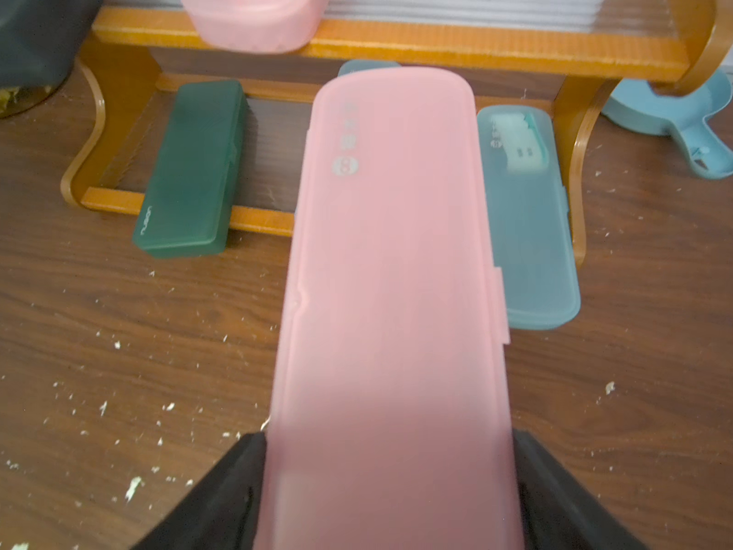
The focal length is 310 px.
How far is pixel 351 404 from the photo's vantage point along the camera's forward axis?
92mm

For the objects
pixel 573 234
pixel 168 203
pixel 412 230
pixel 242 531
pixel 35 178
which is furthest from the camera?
pixel 35 178

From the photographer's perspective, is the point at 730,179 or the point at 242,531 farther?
the point at 730,179

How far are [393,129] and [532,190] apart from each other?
7.66 inches

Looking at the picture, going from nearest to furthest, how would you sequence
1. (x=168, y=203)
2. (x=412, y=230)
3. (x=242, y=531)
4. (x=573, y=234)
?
(x=242, y=531) < (x=412, y=230) < (x=573, y=234) < (x=168, y=203)

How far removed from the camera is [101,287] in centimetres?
31.8

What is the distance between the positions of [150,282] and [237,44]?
23.8 centimetres

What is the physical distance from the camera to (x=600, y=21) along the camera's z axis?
0.171 meters

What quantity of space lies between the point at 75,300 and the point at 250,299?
182 millimetres

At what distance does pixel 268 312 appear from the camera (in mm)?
290

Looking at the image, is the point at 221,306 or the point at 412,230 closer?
the point at 412,230

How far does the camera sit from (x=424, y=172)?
0.399 feet

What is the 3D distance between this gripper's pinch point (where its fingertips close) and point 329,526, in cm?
2.1

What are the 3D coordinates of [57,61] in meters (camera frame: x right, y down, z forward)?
(-0.174, -0.112, 0.177)

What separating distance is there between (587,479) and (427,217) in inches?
9.16

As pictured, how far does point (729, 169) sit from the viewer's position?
27.5 cm

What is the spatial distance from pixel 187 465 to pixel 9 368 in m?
0.204

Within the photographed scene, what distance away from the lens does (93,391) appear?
0.274 m

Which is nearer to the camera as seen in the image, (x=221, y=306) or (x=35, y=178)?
(x=221, y=306)

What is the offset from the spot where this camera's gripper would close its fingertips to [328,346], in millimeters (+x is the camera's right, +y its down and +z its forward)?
(-14, -30, 4)

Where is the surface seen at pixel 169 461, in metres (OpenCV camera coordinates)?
(-0.155, 0.136, 0.244)

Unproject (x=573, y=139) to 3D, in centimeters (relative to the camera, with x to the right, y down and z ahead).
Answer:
(18.5, -11.4, 27.3)

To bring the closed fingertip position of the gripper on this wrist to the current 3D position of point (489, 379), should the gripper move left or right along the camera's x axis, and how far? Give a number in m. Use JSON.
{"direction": "right", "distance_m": 0.035}

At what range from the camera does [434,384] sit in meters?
0.092

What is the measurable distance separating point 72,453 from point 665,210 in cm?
57.2

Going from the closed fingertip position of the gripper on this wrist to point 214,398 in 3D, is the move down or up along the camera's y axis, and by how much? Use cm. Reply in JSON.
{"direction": "down", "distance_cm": 4.6}

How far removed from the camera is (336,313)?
0.339ft
